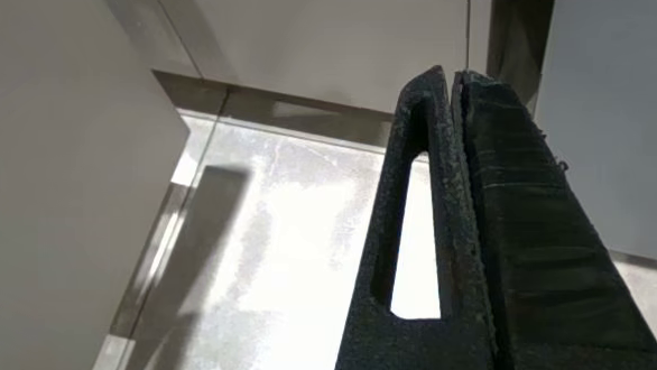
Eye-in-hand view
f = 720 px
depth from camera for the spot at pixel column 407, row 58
I'd say 725 millimetres.
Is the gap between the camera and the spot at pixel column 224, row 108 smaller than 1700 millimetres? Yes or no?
Yes
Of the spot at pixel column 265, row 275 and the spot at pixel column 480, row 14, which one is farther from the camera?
The spot at pixel column 265, row 275 is farther.
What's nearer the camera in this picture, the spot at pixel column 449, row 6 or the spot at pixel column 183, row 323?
Going with the spot at pixel column 449, row 6.
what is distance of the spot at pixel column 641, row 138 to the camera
569 millimetres or so.
